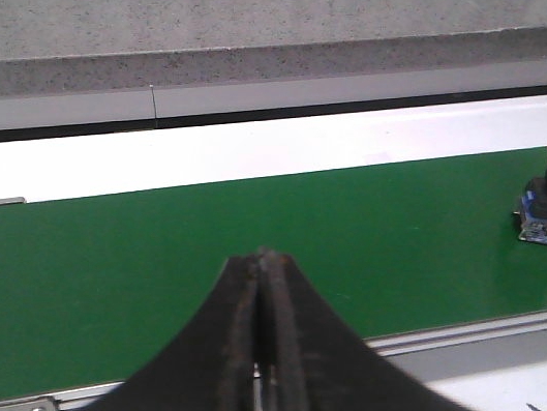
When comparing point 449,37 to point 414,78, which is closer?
point 449,37

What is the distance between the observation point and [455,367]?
369mm

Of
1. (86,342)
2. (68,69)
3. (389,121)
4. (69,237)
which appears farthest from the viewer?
(389,121)

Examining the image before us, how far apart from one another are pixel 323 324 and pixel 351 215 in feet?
0.976

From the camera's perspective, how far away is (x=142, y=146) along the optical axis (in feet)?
1.727

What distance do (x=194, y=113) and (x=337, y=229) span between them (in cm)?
26.0

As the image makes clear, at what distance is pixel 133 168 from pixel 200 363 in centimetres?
45.2

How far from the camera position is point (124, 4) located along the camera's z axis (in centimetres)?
55.0

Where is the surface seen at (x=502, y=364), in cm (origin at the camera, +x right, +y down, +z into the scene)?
(16.0, 11.1, 37.3)

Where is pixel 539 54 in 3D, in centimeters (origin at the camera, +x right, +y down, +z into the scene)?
(30.3, -17.3, 58.4)

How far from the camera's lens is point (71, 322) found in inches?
11.98

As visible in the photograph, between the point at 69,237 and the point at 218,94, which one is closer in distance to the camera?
the point at 69,237

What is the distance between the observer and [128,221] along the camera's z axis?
0.363 m

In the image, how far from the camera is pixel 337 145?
21.47 inches

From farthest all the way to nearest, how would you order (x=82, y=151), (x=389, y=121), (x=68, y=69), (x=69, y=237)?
(x=389, y=121) > (x=82, y=151) > (x=68, y=69) > (x=69, y=237)

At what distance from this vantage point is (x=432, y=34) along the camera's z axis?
533 millimetres

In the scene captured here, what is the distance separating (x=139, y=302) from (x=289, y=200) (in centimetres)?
13.5

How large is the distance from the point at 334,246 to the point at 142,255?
13.2 centimetres

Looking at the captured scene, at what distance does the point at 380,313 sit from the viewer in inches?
12.62

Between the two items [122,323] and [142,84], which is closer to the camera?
[122,323]

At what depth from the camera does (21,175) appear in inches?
19.12

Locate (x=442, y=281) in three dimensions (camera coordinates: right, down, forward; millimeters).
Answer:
(110, 49, 340)

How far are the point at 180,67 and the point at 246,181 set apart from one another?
170 mm
